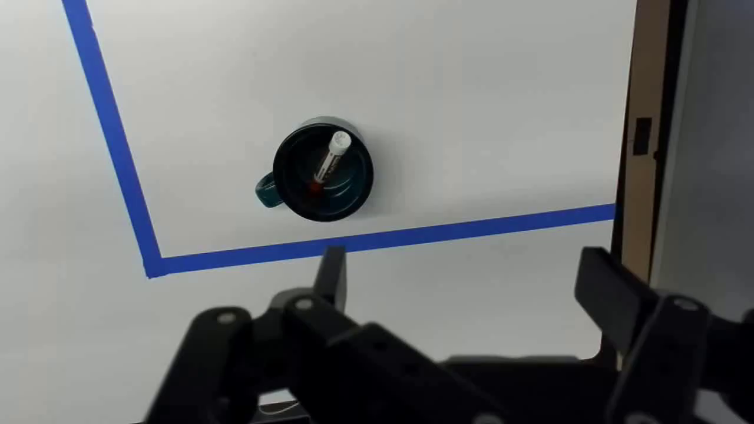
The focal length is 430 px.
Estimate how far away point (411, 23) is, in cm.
48.3
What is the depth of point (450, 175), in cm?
55.2
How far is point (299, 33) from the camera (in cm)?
47.7
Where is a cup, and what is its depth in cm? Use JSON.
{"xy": [326, 205], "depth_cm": 49.1}
